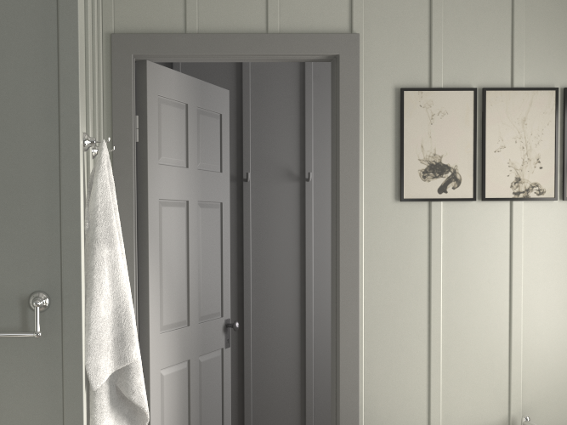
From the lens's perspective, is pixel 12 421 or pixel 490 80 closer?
pixel 12 421

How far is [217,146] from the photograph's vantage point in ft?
12.1

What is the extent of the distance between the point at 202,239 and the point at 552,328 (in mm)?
1552

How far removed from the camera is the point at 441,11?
3224 millimetres

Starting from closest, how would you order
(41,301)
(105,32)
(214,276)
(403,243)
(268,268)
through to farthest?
(41,301) < (105,32) < (403,243) < (214,276) < (268,268)

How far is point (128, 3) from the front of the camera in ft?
9.92

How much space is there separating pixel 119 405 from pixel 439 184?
1664 millimetres

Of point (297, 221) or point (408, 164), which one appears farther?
point (297, 221)

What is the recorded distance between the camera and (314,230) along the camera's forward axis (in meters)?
4.47

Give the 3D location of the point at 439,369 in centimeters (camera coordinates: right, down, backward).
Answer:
(64, 65, -320)

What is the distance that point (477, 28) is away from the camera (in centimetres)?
326

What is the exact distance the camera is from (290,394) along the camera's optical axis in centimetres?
443

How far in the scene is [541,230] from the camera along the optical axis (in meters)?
3.29

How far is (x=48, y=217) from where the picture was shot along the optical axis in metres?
1.97

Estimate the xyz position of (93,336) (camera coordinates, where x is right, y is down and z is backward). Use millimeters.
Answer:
(-524, 342, -2018)

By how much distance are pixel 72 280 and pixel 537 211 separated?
209cm

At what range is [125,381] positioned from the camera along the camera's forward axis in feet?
7.05

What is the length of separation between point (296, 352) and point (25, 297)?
267cm

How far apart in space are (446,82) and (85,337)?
192 cm

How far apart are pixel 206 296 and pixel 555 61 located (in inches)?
71.0

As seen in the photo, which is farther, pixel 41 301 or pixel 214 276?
pixel 214 276

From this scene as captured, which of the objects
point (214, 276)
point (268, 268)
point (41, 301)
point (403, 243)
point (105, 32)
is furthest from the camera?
point (268, 268)

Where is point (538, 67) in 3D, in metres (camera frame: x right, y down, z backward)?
(1.03, -0.59, -3.30)
